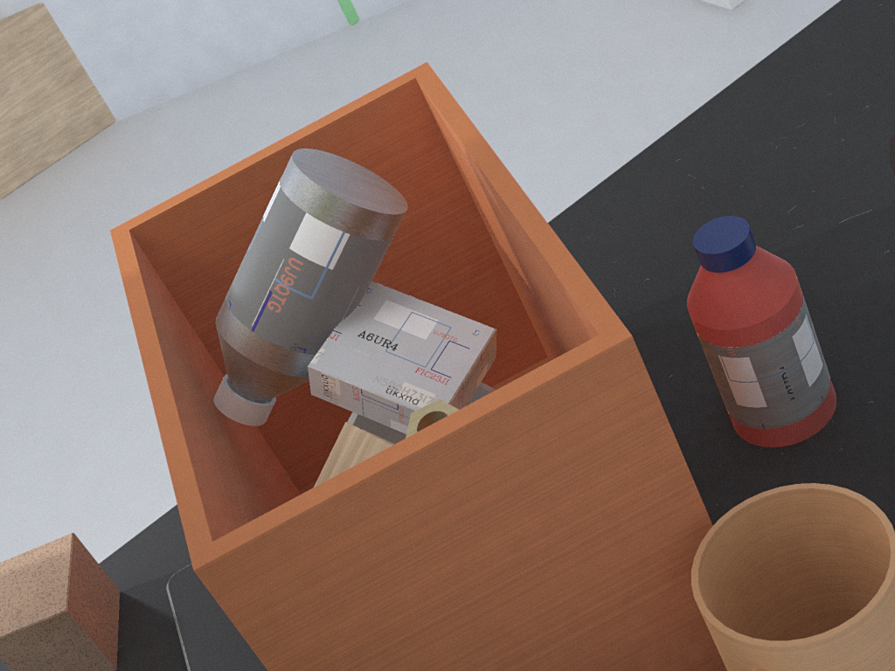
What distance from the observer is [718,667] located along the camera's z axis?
0.753m

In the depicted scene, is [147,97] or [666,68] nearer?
[666,68]

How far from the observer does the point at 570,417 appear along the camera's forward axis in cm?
64.7

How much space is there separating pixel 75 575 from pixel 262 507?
18.1cm

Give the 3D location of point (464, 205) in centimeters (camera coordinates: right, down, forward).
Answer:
(1.0, -7.6, 92.0)

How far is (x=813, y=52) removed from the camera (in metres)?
1.141

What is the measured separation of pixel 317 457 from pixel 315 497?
35.0 cm

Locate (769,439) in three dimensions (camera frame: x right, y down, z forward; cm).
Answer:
(17.7, 5.7, 86.3)

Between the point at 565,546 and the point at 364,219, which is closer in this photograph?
the point at 565,546

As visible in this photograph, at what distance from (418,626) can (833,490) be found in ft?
0.620

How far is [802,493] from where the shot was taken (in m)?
0.689

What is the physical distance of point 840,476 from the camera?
0.833 meters

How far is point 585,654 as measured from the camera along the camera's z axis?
28.43 inches

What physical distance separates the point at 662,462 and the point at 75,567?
0.420m

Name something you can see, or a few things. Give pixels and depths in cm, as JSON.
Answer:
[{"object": "bottle", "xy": [758, 337], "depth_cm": 81.6}]

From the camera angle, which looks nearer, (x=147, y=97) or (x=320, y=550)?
(x=320, y=550)

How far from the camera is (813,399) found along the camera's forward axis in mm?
850

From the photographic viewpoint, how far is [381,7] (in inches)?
136.56
